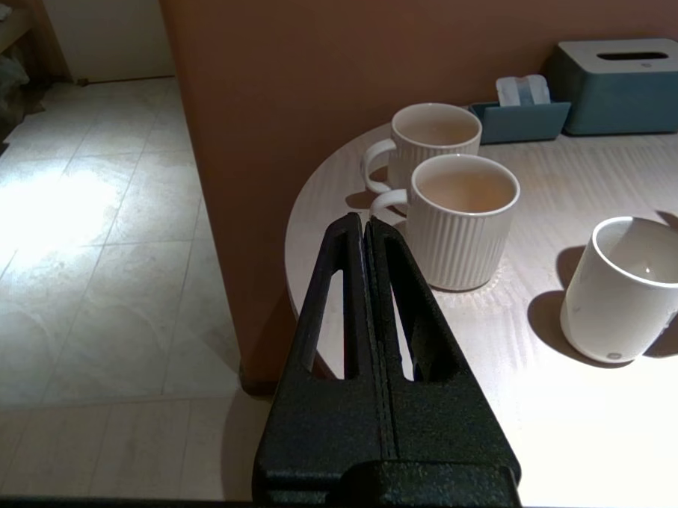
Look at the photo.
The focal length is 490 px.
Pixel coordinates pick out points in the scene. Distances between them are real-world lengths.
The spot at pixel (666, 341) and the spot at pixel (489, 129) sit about 13.3 inches from each other.
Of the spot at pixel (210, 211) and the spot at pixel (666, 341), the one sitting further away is the spot at pixel (210, 211).
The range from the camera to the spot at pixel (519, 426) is 14.2 inches.
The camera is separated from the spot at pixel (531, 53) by 27.6 inches.
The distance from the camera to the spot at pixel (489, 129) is 25.3 inches.
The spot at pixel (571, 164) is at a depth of 24.6 inches.
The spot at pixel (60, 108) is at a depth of 84.3 inches.
